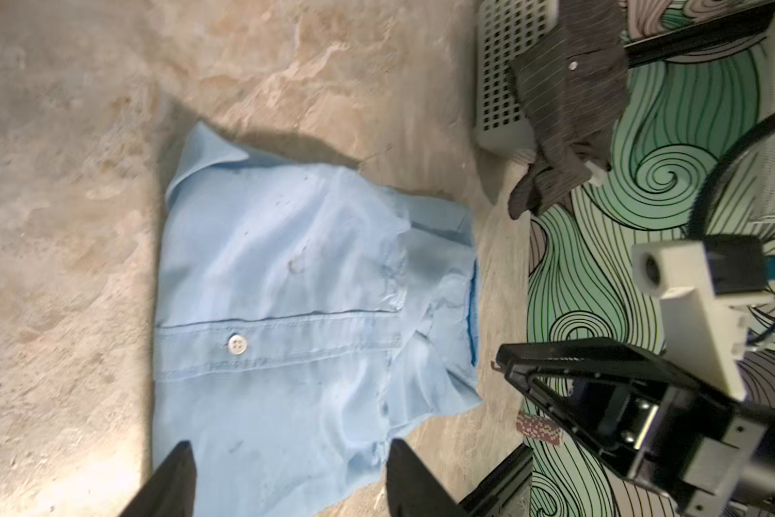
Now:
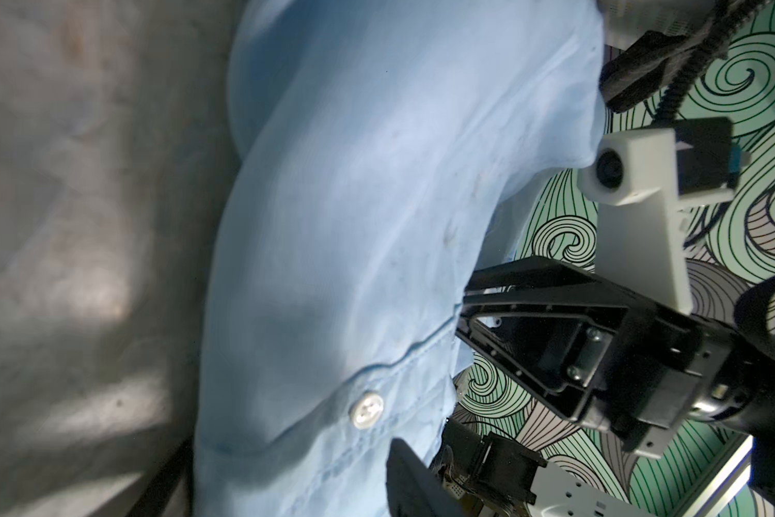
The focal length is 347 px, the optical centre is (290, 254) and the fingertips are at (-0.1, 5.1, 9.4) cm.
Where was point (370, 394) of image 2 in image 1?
[236, 335]
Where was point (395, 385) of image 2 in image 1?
[255, 335]
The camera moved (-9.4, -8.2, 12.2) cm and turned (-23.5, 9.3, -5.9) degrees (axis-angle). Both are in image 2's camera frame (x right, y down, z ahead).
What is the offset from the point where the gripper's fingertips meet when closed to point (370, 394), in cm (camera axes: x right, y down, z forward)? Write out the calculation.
Match in image 1: (236, 335)
Lens distortion: small
Without the rotation = (236, 335) rotated by (23.5, -9.3, 5.9) degrees = (175, 182)
Parallax in y = 182 - 394 = -212 px
Pixels from centre = 182 - 254 = -72 px
Depth = (focal length * move down - pixels from centre * move ahead) / parallax = (347 * (-8.2) - (-72) * 12.2) / (-212) = (-2845.4 - (-878.4)) / (-212) = -1967 / (-212) = 9.3 cm
Right of the camera: about 2.1 cm
Down from the camera: about 3.5 cm
From the fingertips = (right, down, depth) - fingertips = (2.1, 3.5, 9.3) - (-0.1, 5.1, 9.4) = (2.2, -1.6, -0.1) cm
Between the fingers? maybe
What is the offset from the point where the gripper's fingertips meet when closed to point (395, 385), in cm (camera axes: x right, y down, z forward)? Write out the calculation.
Match in image 1: (255, 335)
Lens distortion: small
Without the rotation = (255, 335) rotated by (23.5, -9.3, 5.9) degrees = (196, 184)
Parallax in y = 184 - 385 = -201 px
Pixels from centre = 184 - 254 = -70 px
Depth = (focal length * move down - pixels from centre * move ahead) / parallax = (347 * (-8.2) - (-70) * 12.2) / (-201) = (-2845.4 - (-854)) / (-201) = -1991.4 / (-201) = 9.9 cm
Right of the camera: about 3.0 cm
Down from the camera: about 3.5 cm
From the fingertips = (right, down, depth) - fingertips = (3.0, 3.5, 9.9) - (-0.1, 5.1, 9.4) = (3.1, -1.6, 0.5) cm
Between the fingers? maybe
